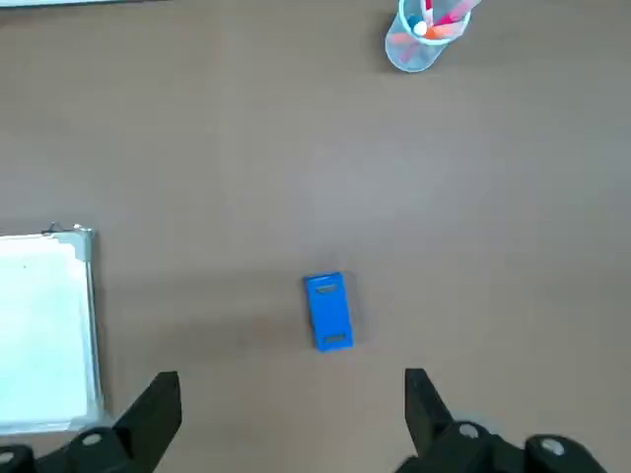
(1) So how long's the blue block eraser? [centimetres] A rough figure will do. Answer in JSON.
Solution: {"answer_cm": 11}
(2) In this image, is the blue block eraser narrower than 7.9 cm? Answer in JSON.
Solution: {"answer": true}
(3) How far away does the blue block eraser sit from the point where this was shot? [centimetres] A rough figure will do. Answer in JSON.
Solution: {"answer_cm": 55}
